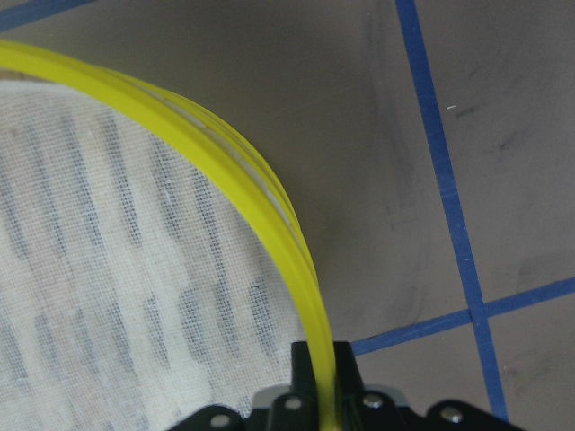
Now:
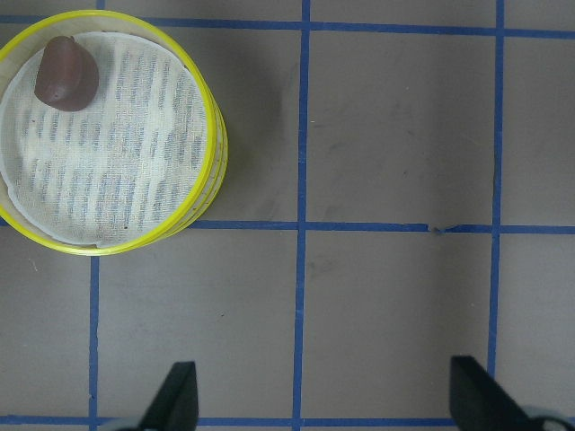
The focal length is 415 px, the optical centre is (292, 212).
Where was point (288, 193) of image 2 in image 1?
[438, 262]
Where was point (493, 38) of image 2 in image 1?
out of view
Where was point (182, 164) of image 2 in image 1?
[240, 349]
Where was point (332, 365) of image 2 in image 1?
out of view
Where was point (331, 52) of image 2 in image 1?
out of view
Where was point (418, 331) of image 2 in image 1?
out of view
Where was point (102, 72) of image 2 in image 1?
out of view
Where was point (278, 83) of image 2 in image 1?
[356, 50]
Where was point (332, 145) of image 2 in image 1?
[503, 142]
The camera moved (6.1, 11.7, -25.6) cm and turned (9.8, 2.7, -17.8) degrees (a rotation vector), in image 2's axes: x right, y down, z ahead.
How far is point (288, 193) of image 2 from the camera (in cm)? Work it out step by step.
In image 1: (438, 262)
Lens distortion: small
Corrected for the turn = (438, 262) rotated by (-9.8, -2.7, 17.8) degrees = (389, 375)
Disparity in y = 375 - 193 = 182 px
Pixels from centre = 375 - 212 = 163 px
Depth = (focal length * move down - pixels from centre * move ahead) / disparity = (415 * 11.7 - 163 * (-25.6)) / 182 = (4855.5 - (-4172.8)) / 182 = 9028.3 / 182 = 49.6 cm
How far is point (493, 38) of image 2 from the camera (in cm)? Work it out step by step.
In image 1: out of view, so can't triangulate
Depth: about 49.7 cm
